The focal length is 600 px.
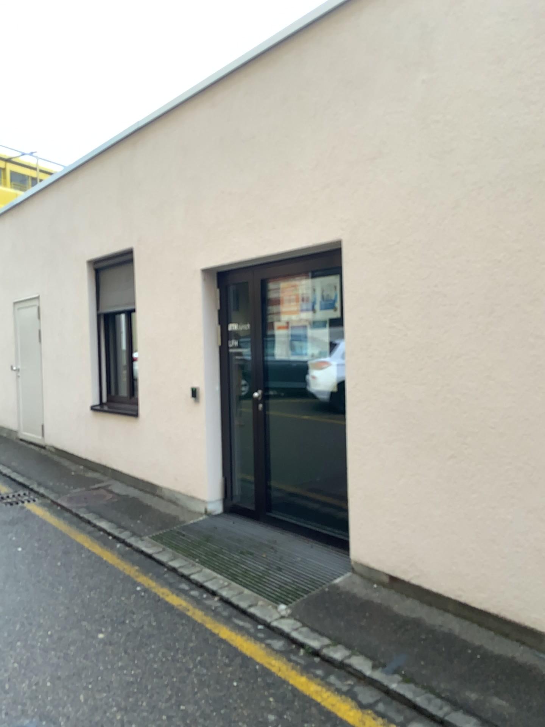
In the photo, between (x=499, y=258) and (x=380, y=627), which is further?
(x=380, y=627)

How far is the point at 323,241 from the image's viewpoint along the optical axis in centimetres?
402

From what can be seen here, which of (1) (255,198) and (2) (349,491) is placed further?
(1) (255,198)

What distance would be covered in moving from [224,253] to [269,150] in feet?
2.98

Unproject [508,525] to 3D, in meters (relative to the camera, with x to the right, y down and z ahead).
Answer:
(1.21, 0.87, 3.06)

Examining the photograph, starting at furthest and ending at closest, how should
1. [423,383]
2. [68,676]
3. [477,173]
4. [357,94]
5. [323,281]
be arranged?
[323,281] > [357,94] > [423,383] > [477,173] > [68,676]

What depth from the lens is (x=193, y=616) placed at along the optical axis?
11.5 feet

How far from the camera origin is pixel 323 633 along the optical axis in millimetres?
3246

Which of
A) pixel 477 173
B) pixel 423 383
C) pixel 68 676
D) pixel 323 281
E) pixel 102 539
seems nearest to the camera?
pixel 68 676

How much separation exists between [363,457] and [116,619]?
1766mm

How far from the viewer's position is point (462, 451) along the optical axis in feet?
10.6

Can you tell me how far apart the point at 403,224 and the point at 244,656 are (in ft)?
8.32

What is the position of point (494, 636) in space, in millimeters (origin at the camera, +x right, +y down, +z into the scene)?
(1144, 1442, 3064)

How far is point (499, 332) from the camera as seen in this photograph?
120 inches

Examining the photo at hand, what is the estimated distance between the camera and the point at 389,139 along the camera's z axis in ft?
11.7

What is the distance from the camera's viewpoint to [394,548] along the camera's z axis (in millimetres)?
3629

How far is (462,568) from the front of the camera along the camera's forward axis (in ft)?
10.7

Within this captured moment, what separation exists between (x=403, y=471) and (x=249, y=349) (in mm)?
1859

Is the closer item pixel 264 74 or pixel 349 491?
pixel 349 491

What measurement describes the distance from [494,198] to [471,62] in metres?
0.74

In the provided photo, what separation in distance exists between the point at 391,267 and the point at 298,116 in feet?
4.53

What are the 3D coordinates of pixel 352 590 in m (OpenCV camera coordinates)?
(0.50, 1.45, 3.69)

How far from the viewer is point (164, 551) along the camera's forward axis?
4.50m
